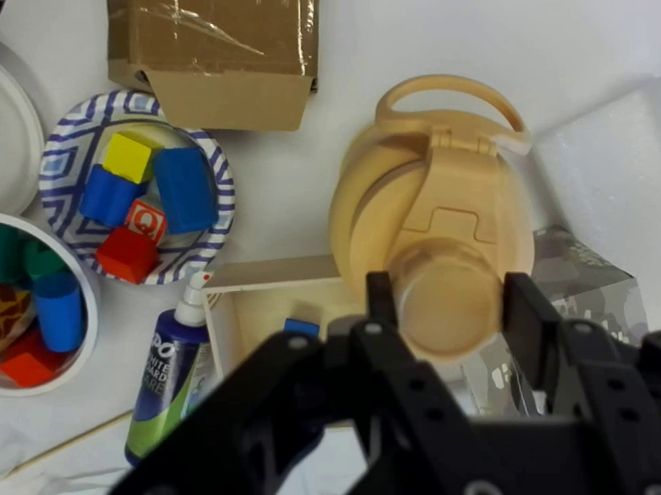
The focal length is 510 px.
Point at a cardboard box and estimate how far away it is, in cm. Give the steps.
Location: (222, 53)
Opposite edges: (109, 65), (317, 65)
Span in the image = 317 - 109 = 208 px
Actual span ≈ 14.3 cm
Distance = focal length · actual span / span in the image = 510 · 14.3 / 208 = 35.1 cm
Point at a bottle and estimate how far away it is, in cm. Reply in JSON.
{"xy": [180, 366], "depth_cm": 41.0}
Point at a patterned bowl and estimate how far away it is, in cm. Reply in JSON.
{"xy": [118, 111], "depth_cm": 36.8}
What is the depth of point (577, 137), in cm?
37.5
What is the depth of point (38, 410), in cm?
47.1
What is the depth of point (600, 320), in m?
0.291
